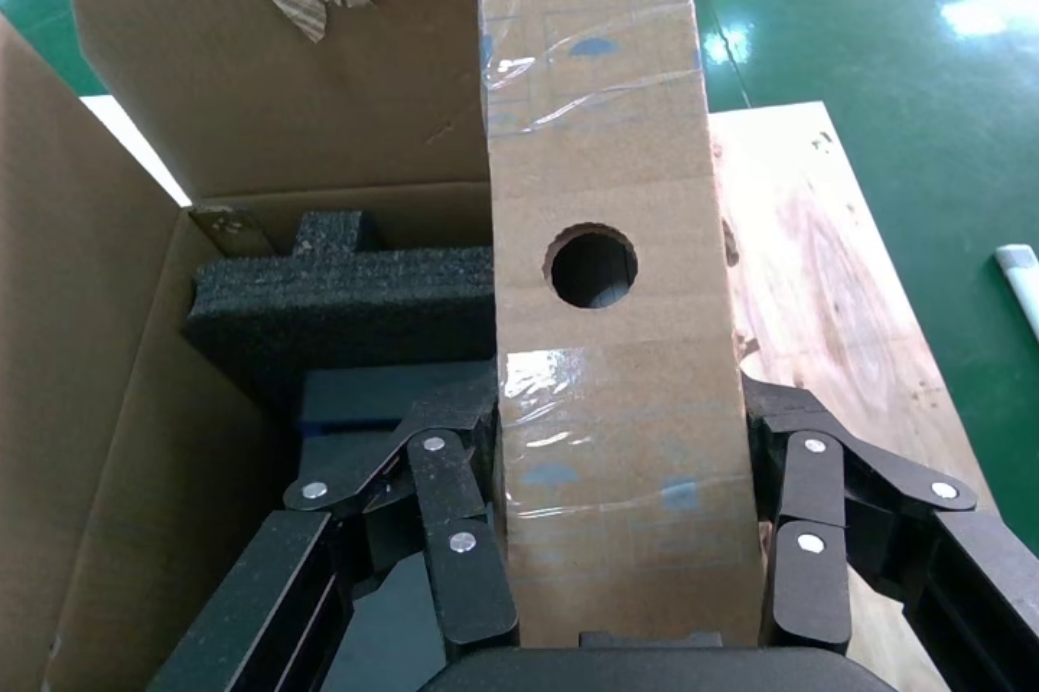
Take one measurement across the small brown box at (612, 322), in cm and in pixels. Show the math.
True span ≈ 4.8 cm
Edges: (496, 336), (730, 309)
Apparent span = √((730 - 496)² + (336 - 309)²) = 236 px
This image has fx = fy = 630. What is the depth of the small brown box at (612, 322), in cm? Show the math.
Depth = focal length × true span / apparent span = 630 × 4.8 / 236 = 12.8 cm
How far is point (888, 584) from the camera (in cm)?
11.3
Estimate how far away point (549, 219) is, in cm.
13.4
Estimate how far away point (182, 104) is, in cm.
35.4
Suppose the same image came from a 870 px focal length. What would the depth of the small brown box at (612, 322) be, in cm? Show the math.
Depth = focal length × true span / apparent span = 870 × 4.8 / 236 = 17.7 cm
